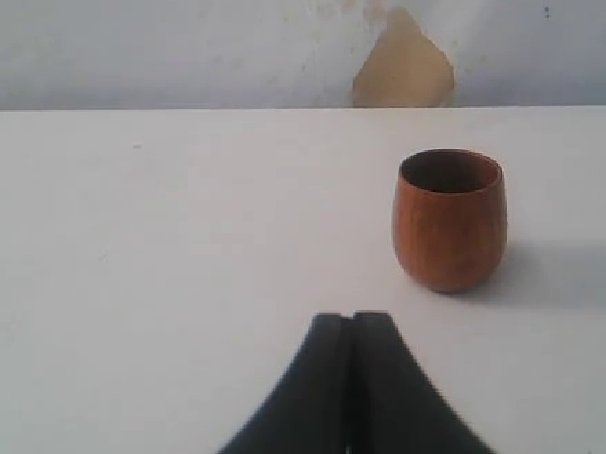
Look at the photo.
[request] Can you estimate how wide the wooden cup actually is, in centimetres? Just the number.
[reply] 7.1
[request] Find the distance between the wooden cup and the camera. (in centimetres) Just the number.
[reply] 41.0
